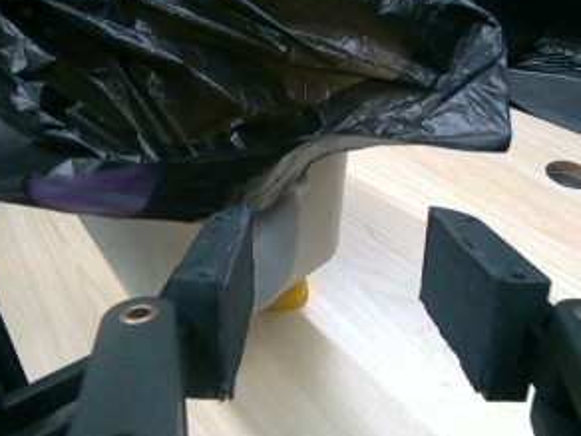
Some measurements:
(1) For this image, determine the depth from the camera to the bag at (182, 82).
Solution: 11.7 centimetres
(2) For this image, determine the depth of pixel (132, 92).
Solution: 11.6 centimetres
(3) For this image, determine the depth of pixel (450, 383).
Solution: 30.1 centimetres
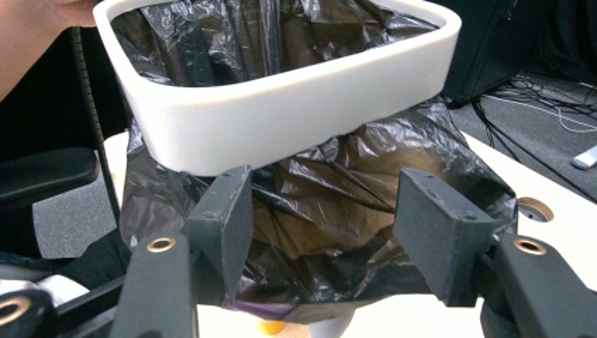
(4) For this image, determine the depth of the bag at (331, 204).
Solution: 13.5 centimetres
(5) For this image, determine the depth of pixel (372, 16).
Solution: 20.4 centimetres
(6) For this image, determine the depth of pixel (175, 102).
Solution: 10.0 centimetres
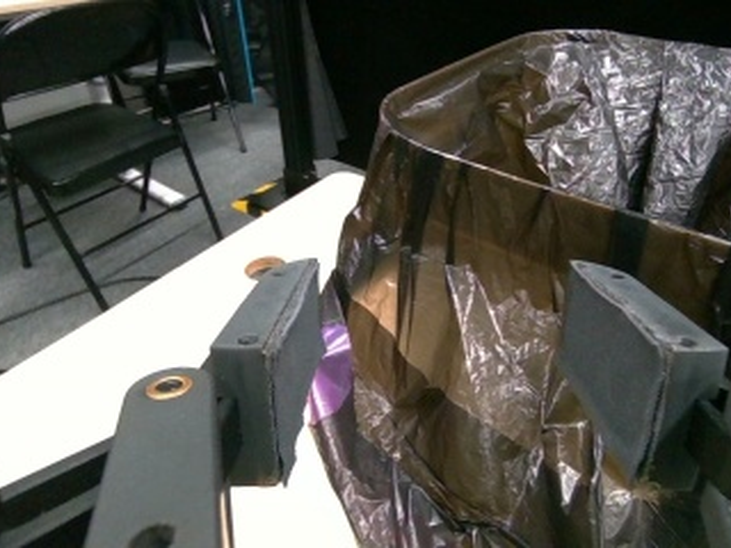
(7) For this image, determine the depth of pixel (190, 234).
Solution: 179.8 centimetres
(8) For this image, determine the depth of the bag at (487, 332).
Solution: 12.8 centimetres
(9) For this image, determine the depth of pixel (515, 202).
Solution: 11.8 centimetres
